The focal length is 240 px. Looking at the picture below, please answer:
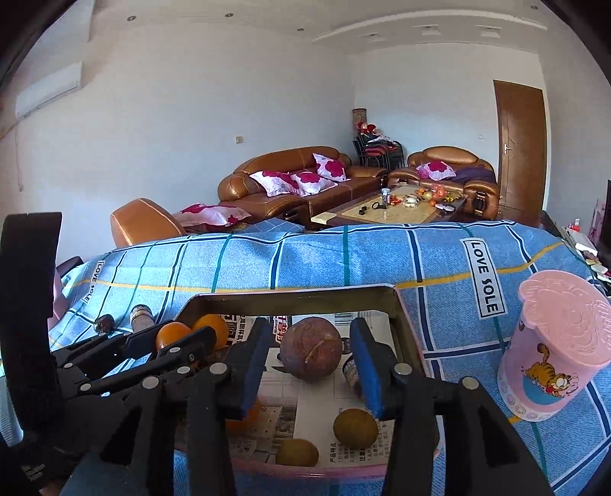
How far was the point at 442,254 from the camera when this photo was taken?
8.84 inches

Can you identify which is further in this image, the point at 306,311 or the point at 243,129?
the point at 243,129

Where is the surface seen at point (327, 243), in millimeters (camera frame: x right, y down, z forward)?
(21, -22, 265)

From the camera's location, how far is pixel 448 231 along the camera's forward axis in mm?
245

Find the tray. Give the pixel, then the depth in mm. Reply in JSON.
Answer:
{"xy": [298, 296], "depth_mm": 212}

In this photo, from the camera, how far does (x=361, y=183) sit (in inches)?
104.31

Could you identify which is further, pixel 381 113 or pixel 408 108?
pixel 381 113

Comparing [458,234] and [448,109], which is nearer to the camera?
[458,234]

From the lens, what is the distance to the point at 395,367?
75 mm

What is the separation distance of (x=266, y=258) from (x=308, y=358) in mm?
147

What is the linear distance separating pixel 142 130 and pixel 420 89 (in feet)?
12.965

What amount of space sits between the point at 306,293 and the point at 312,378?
7.9cm

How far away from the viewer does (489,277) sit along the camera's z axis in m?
0.196

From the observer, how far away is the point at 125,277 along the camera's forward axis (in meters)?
0.307

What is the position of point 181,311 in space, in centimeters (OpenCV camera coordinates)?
(-12.0, 4.6, 19.7)

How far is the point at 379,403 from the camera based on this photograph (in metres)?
0.064

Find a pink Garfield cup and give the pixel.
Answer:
(550, 347)

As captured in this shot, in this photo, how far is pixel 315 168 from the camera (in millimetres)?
2775

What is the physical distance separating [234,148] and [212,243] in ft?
8.236
